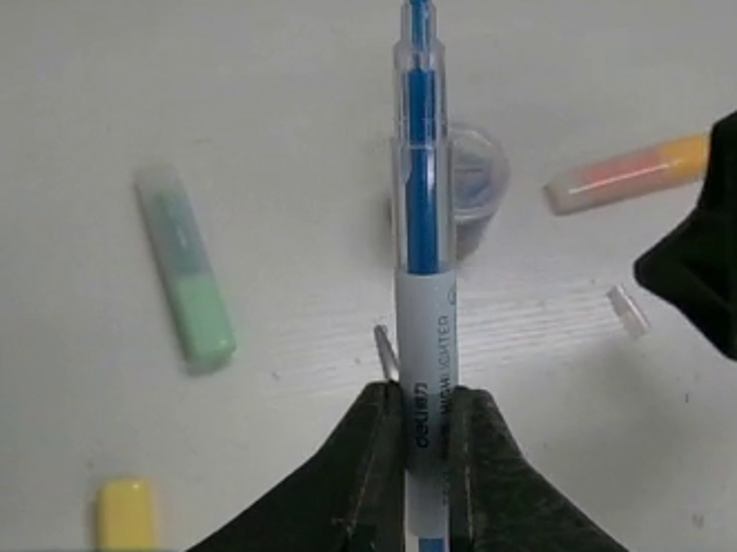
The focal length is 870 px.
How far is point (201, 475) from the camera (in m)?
0.425
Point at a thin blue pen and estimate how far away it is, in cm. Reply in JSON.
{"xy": [415, 239], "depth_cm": 13.3}
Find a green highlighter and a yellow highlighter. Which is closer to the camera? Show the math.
Green highlighter: at (185, 265), depth ≈ 45.1 cm
Yellow highlighter: at (125, 513), depth ≈ 39.6 cm
Compare the depths: 39.6 < 45.1
Closer: yellow highlighter
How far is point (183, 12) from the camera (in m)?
0.530
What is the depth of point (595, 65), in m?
0.582
